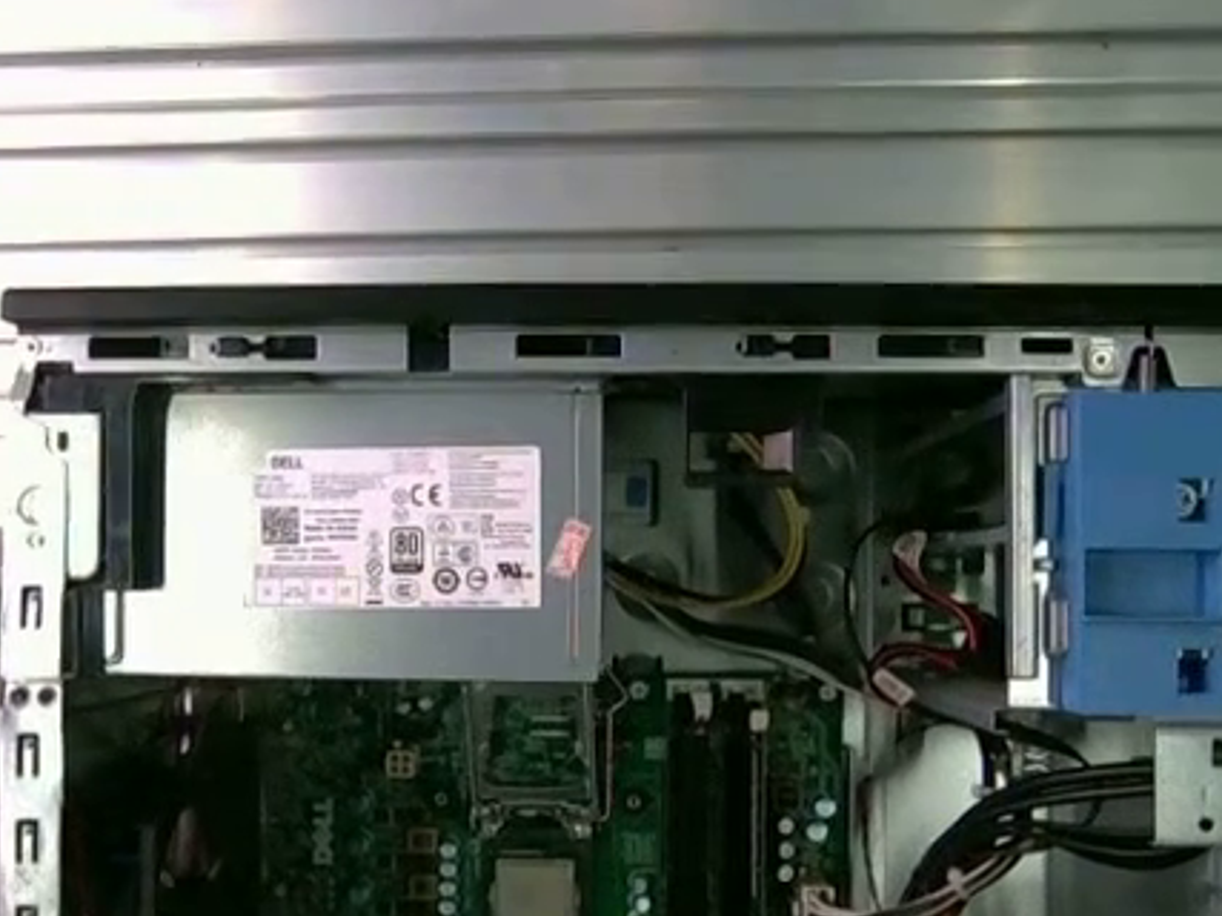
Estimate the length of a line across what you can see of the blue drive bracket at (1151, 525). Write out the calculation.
True span ≈ 8.1 cm
Edges: (1149, 392), (1155, 715)
Apparent span = sqrt((1155 - 1149)^2 + (715 - 392)^2) = 323 px
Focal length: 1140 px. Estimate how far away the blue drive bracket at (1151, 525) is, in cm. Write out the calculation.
Depth = focal length * true span / apparent span = 1140 * 8.1 / 323 = 28.6 cm
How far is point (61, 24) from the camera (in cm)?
46.9
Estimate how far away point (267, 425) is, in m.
0.30
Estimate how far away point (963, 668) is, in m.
0.36
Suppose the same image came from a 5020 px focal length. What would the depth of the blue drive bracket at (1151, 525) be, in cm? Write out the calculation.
Depth = focal length * true span / apparent span = 5020 * 8.1 / 323 = 125.9 cm
